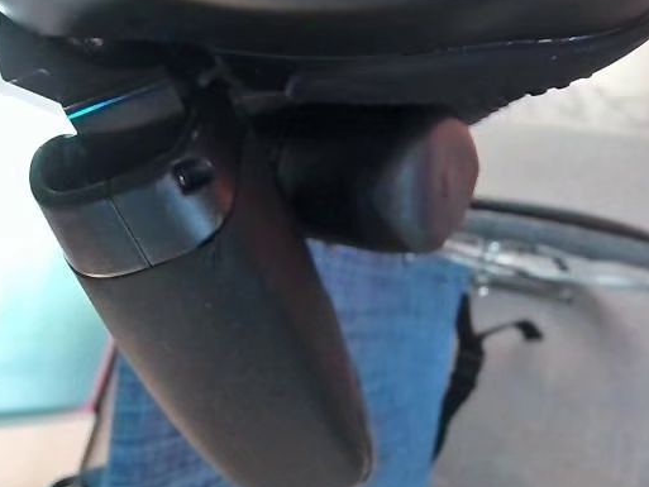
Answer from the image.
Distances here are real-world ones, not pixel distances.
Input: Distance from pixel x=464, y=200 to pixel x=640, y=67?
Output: 32.6 in.
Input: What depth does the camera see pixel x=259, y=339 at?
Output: 2.5 in.
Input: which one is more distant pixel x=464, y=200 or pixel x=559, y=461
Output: Pixel x=559, y=461.
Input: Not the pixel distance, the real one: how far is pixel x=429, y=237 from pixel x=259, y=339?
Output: 1.9 in.
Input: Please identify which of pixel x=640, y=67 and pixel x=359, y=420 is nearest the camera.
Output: Pixel x=359, y=420.
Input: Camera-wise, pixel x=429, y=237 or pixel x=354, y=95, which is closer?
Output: Pixel x=354, y=95.
